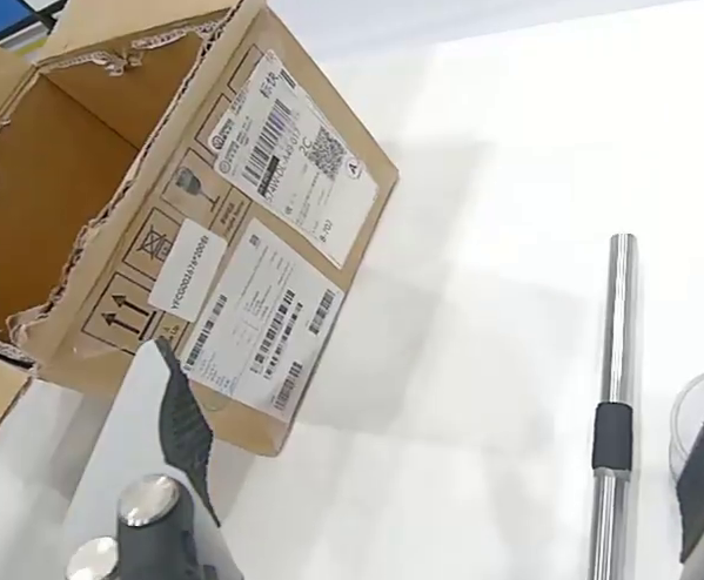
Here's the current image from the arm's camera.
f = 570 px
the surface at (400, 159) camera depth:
45.8 centimetres.
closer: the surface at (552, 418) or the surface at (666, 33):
The surface at (552, 418).
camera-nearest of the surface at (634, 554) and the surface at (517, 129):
The surface at (634, 554).
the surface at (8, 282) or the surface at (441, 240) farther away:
The surface at (8, 282).
